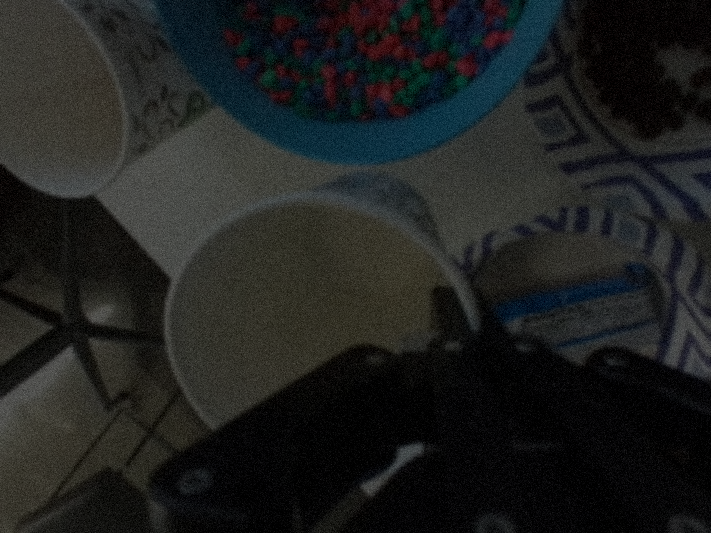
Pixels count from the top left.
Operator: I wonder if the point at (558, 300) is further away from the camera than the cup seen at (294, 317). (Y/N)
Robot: Y
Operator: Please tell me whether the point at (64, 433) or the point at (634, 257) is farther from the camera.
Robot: The point at (64, 433), by depth.
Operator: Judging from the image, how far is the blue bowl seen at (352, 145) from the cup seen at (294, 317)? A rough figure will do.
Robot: 94 millimeters
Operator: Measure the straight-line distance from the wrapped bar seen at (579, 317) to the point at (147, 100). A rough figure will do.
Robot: About 235 millimeters apart.
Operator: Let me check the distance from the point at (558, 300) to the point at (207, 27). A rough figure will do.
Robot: Best guess: 224 millimeters.
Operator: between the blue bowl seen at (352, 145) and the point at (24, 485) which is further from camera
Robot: The point at (24, 485) is farther.
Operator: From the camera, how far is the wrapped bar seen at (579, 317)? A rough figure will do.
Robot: About 287 millimeters.
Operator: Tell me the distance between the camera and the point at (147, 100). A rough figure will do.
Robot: 229 millimeters or so.
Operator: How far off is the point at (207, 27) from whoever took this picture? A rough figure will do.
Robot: The camera is 257 millimeters from the point at (207, 27).
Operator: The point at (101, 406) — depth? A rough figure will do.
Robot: Estimated at 1560 millimeters.
